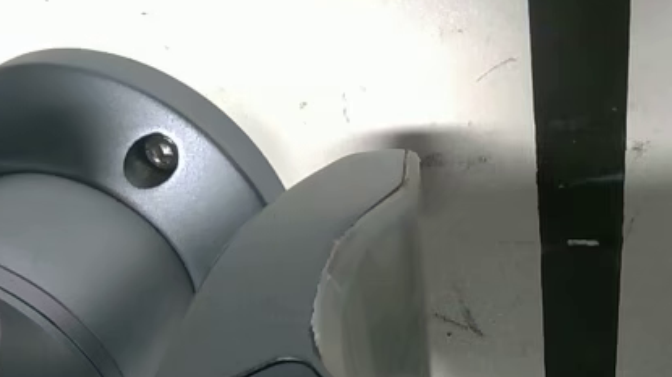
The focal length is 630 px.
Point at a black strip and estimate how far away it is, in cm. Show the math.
Pixel: (580, 151)
Edges: (537, 147), (625, 149)
Apparent size = √((625 - 537)² + (149 - 147)²) = 88 px
True size ≈ 1.9 cm
Depth = focal length × true size / apparent size = 630 × 1.9 / 88 = 13.6 cm
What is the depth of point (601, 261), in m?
0.160
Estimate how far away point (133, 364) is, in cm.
14.0
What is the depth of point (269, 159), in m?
0.162
